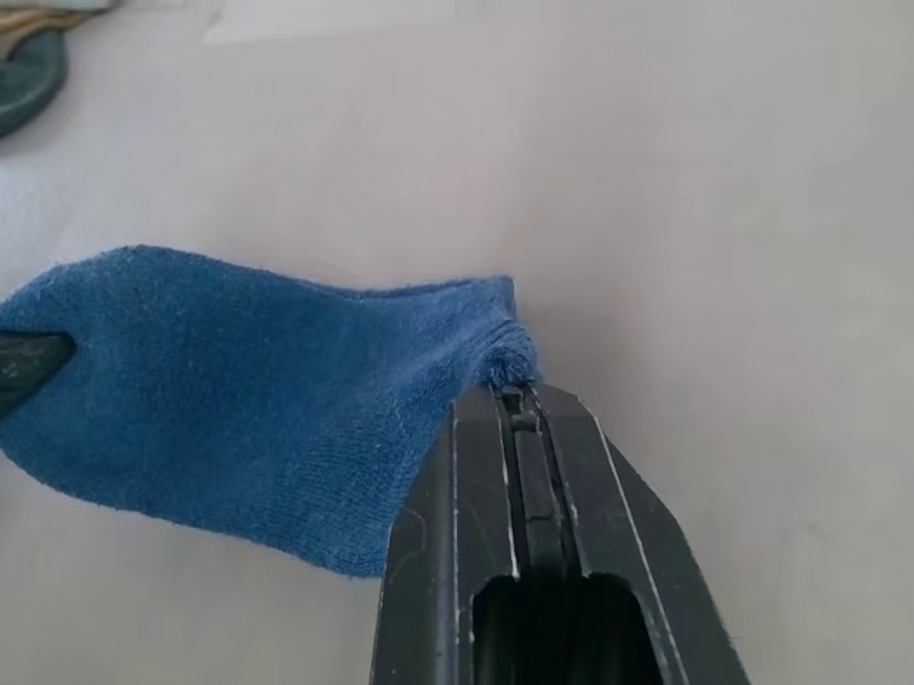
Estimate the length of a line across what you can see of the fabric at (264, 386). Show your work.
Actual size ≈ 6.8 cm
Edge pixels: (251, 539), (274, 275)
Size in the image = √((274 − 251)² + (539 − 275)²) = 265 px
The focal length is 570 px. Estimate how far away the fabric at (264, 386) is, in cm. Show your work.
Depth = focal length × actual size / size in the image = 570 × 6.8 / 265 = 14.6 cm
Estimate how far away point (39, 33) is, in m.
0.307
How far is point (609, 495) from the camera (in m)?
0.064
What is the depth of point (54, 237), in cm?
24.6
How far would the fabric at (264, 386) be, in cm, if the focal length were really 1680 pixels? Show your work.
Depth = focal length × actual size / size in the image = 1680 × 6.8 / 265 = 43.1 cm
